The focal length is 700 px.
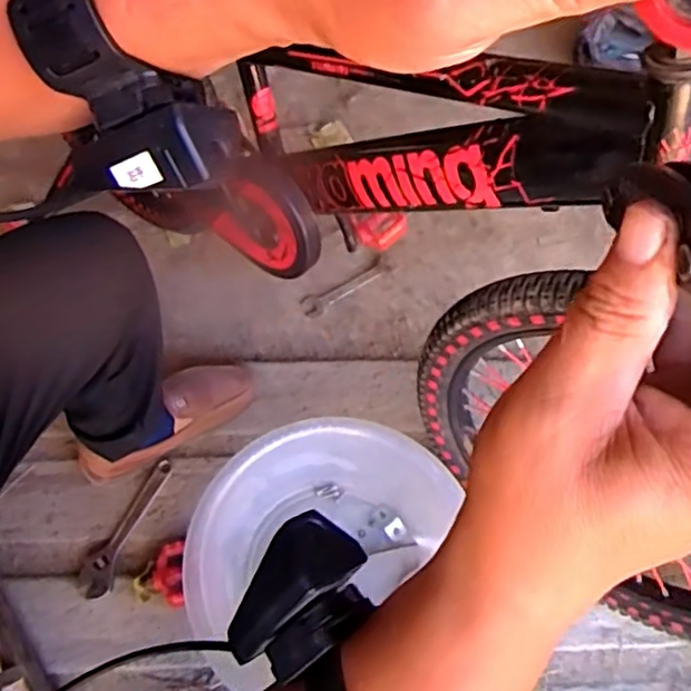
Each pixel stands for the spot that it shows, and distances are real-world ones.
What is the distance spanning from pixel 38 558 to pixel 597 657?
71.4 centimetres

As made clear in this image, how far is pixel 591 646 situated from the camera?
89.0 cm

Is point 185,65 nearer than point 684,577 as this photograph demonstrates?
Yes

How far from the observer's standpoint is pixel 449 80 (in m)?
0.555

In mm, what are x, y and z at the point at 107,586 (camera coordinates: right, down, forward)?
(-293, 297, 868)

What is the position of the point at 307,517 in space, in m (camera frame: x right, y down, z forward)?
(-0.015, 0.068, 0.278)

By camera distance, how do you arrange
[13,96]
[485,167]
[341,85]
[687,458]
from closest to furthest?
1. [687,458]
2. [13,96]
3. [485,167]
4. [341,85]

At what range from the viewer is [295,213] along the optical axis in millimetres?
823

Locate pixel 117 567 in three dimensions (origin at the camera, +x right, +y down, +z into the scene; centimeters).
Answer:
(-28.5, 27.8, 88.1)

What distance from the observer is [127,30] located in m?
0.242

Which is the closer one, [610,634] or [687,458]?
[687,458]

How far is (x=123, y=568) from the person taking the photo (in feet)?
2.888

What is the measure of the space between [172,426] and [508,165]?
21.92 inches

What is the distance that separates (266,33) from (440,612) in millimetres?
197

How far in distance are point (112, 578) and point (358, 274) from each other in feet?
1.953

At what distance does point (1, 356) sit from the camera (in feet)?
1.965

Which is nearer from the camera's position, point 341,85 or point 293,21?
point 293,21

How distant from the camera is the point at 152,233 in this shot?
1153 mm

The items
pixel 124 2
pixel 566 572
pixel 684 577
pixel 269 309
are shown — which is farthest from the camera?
pixel 269 309

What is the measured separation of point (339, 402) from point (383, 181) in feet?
1.353

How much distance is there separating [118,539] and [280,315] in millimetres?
416

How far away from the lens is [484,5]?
0.175 m

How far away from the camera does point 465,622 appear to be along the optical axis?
0.220 meters
